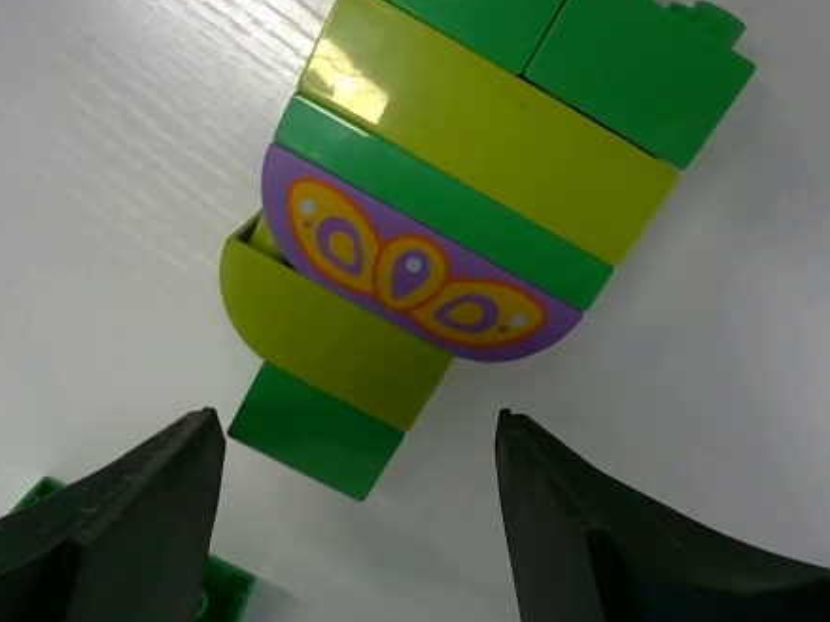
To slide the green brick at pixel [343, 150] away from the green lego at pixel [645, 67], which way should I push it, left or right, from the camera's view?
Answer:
left
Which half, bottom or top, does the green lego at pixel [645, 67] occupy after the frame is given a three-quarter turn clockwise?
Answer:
top
